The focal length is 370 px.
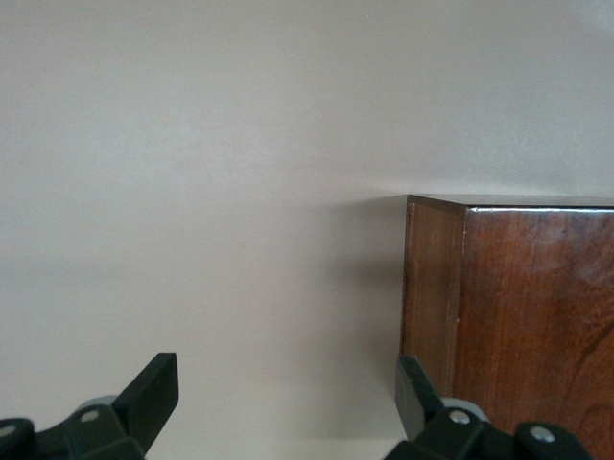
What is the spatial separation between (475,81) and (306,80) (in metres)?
0.244

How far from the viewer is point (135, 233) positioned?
56.6 centimetres

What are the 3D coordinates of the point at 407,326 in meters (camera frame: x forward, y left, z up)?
(0.558, -0.146, -0.139)

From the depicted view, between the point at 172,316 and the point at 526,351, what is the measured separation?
0.486 meters

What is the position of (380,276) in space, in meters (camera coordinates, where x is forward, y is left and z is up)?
(0.577, -0.109, -0.066)

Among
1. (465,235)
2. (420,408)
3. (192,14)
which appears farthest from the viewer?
(192,14)

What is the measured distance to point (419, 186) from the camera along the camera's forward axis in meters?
0.557

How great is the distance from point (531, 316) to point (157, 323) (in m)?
0.515

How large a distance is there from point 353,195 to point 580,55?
381 millimetres

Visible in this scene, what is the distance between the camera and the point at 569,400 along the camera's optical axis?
377 millimetres

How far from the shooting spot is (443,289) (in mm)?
406

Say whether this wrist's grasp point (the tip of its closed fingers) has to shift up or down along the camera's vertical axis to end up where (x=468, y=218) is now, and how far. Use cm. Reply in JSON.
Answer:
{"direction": "up", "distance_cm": 7.8}

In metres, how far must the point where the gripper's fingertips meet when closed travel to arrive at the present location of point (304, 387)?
0.480

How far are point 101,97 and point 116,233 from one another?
20.0 cm

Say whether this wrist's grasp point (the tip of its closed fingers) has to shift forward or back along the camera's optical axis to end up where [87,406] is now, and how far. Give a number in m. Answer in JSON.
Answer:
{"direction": "back", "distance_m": 0.054}

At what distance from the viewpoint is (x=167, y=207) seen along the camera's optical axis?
56.0cm

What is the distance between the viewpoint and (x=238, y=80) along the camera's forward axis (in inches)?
20.98

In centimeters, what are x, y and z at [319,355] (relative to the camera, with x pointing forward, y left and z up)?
(59.7, -1.6, -19.4)

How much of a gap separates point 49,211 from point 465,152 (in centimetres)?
63.3

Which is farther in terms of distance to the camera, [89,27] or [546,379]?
[89,27]

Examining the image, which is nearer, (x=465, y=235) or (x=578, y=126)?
(x=465, y=235)

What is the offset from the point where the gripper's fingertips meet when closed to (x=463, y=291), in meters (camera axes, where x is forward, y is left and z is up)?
(0.198, -0.161, 0.006)

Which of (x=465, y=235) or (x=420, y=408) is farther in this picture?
(x=465, y=235)

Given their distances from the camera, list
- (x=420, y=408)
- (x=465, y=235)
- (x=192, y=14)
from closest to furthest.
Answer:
(x=420, y=408)
(x=465, y=235)
(x=192, y=14)

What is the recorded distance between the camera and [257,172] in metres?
0.553

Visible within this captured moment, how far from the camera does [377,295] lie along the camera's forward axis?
582mm

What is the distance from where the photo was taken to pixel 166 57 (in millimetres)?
528
